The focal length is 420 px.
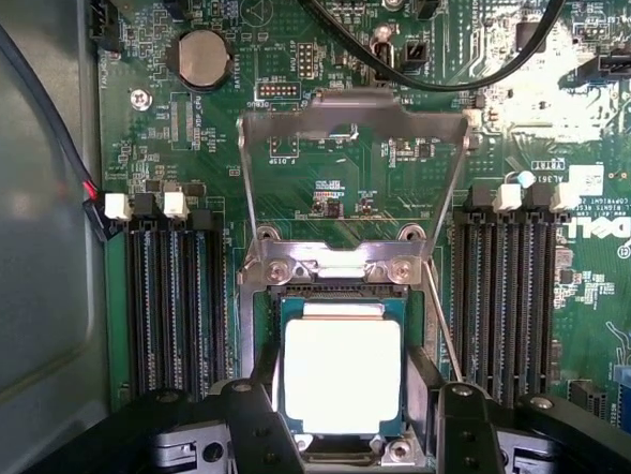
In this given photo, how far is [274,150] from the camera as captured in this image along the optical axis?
0.529 feet

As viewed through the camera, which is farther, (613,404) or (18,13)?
(613,404)

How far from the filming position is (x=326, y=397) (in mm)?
146

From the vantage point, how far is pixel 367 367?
0.144 m

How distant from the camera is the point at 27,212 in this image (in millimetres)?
122

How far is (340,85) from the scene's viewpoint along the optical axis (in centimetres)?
16.0

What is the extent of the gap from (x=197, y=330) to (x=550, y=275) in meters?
0.137

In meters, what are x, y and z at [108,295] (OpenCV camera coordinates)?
(-0.080, 0.023, 0.161)

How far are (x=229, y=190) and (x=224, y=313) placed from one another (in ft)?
0.157

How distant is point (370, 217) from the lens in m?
0.163

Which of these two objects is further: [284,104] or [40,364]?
[284,104]

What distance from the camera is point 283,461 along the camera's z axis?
74 mm

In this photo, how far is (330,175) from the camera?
0.162 metres

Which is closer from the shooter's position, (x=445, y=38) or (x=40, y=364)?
(x=40, y=364)

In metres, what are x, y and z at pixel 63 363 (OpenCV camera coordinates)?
(-0.085, 0.043, 0.139)

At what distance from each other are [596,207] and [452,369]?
0.084 m

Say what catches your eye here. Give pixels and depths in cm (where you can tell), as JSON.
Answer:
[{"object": "green motherboard", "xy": [318, 186], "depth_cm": 16.2}, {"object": "silver metal load plate", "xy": [355, 103]}, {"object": "metal-framed socket", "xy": [256, 324], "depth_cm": 16.3}]

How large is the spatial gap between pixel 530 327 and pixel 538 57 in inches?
4.04
